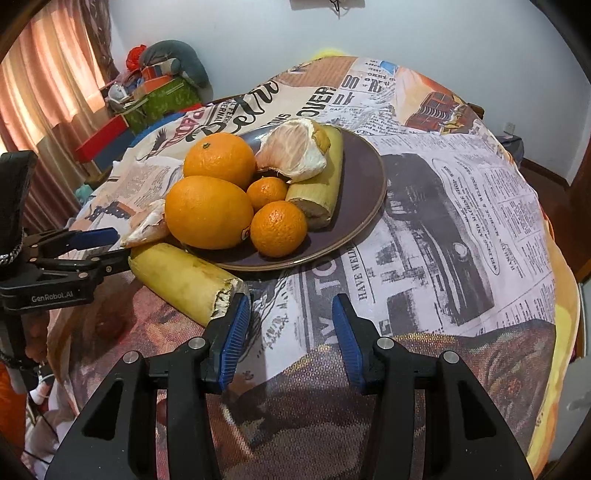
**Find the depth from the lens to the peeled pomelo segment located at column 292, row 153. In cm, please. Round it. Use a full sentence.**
The peeled pomelo segment located at column 292, row 153 appears at a camera distance of 15 cm.

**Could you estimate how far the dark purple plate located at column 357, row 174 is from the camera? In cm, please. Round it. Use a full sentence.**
The dark purple plate located at column 357, row 174 lies at roughly 18 cm from the camera.

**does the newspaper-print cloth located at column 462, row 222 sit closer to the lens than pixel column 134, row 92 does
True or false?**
true

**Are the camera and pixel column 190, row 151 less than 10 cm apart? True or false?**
false

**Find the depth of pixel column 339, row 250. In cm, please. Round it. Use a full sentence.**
The range from the camera to pixel column 339, row 250 is 15 cm.

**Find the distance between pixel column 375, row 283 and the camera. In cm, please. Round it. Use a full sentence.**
The range from the camera to pixel column 375, row 283 is 13 cm.

